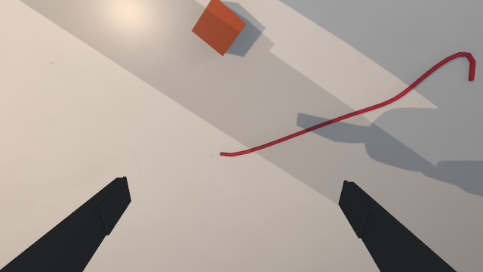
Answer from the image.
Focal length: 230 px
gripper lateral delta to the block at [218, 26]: left: 1.7 centimeters
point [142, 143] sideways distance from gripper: left: 12.4 centimeters
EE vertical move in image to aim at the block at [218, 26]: up
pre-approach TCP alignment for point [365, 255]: right: 21.0 centimeters, then down: 27.2 centimeters
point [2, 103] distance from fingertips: 33.9 centimeters
